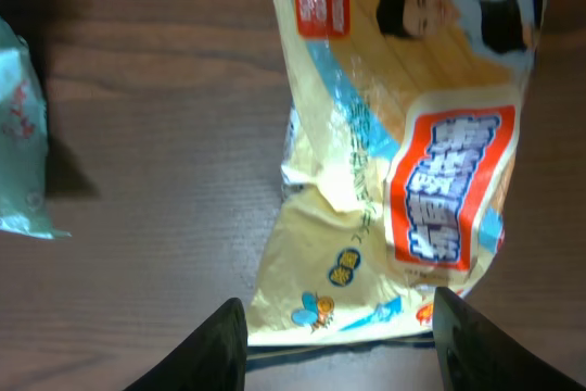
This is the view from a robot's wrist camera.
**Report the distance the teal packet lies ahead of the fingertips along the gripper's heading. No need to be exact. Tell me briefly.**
Something like 0.10 m.

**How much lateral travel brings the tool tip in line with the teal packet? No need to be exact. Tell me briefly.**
Looks like 0.15 m left.

